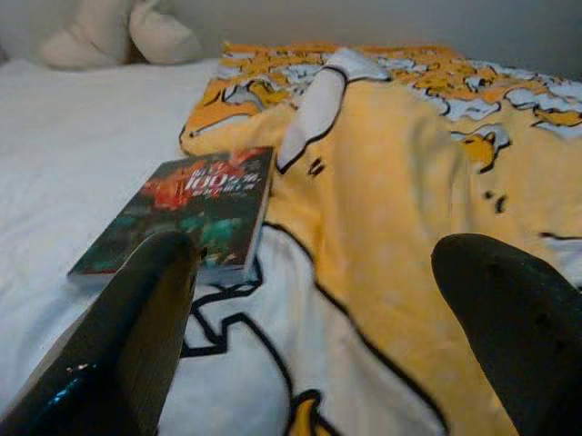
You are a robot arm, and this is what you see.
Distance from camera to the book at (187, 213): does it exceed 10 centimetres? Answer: yep
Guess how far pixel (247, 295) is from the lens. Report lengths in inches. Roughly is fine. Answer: 10 inches
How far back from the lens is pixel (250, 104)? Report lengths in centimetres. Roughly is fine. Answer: 63 centimetres
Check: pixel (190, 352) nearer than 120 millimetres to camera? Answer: nope
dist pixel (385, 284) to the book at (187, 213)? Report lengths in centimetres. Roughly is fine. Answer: 19 centimetres
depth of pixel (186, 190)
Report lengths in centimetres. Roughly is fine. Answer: 37 centimetres
